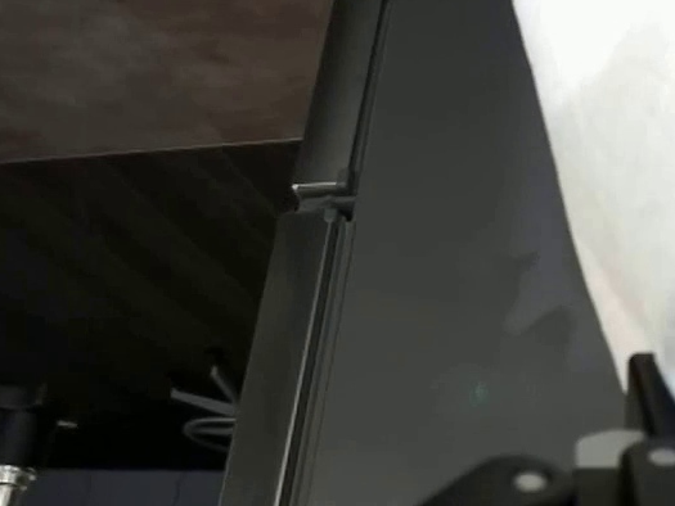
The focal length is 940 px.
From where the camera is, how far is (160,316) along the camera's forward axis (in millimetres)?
3341

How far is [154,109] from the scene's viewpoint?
2.35 m

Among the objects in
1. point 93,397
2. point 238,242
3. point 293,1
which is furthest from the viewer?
point 93,397

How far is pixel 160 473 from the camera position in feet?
15.76

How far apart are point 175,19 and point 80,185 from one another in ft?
2.49

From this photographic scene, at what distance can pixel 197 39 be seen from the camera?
2.11 metres

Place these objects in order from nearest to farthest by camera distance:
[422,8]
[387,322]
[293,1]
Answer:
[387,322]
[422,8]
[293,1]

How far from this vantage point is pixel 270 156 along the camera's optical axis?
2434 millimetres

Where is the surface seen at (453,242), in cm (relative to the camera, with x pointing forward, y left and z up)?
(76.0, -9.3, 0.9)

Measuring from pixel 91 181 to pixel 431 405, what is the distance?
2.10 meters

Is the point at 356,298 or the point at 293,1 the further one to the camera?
the point at 293,1

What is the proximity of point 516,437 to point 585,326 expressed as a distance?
3.79 inches

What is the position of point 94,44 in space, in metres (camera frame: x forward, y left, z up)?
(2.168, 0.493, 0.434)

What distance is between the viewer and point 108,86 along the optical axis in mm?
2299

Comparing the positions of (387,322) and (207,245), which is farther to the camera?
(207,245)

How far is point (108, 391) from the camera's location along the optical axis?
4025 millimetres

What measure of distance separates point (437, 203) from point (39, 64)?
5.496ft

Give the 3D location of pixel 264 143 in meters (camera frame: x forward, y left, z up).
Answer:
(2.388, 0.167, 0.263)

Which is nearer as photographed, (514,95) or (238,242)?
(514,95)

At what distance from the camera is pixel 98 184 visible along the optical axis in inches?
104.74

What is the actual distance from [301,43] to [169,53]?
0.30m

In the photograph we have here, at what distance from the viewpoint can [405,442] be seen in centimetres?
68.8

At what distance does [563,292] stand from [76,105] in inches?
74.03
